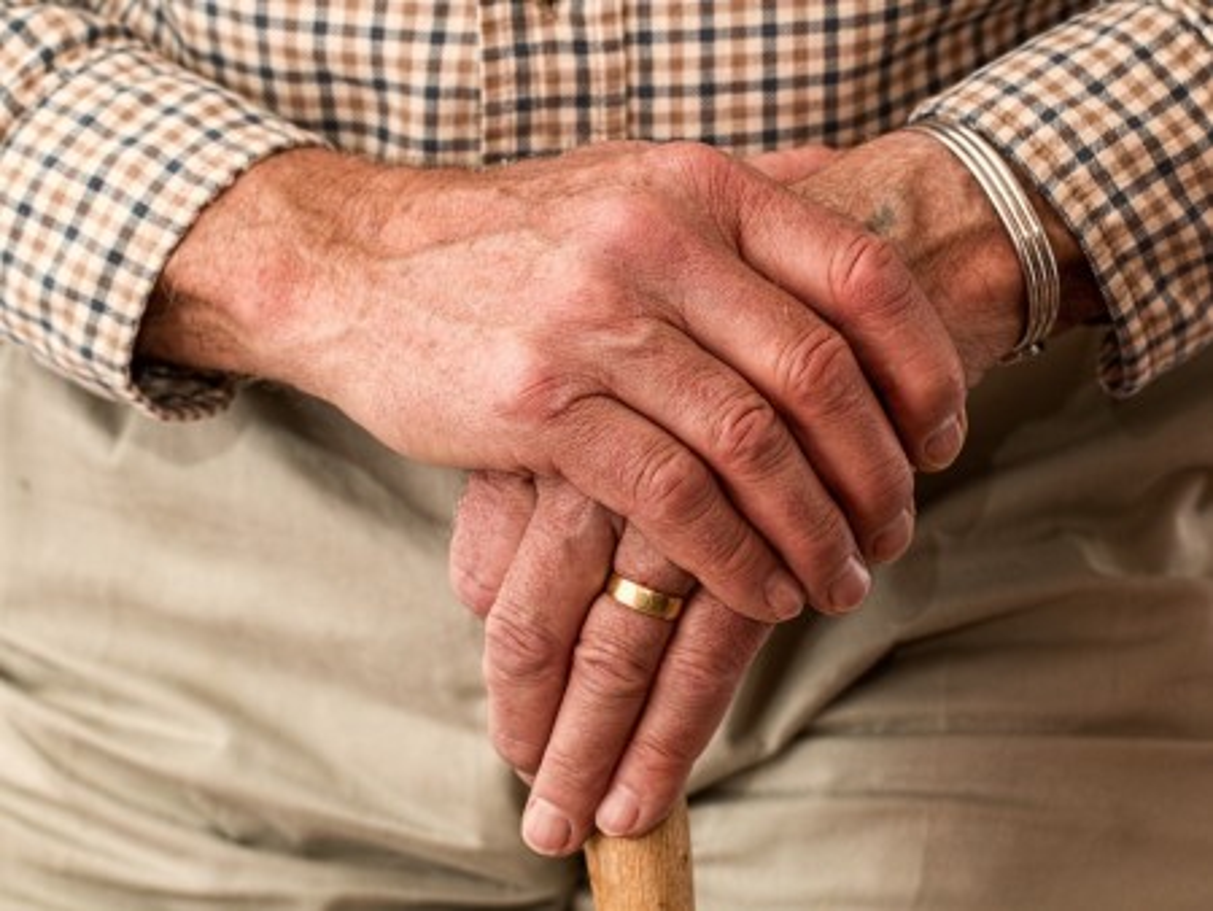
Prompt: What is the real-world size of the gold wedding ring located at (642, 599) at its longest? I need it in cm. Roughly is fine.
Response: 2

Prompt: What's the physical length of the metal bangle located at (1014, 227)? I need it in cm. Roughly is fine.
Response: 6

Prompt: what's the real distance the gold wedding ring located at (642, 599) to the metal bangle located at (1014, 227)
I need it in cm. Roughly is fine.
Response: 15

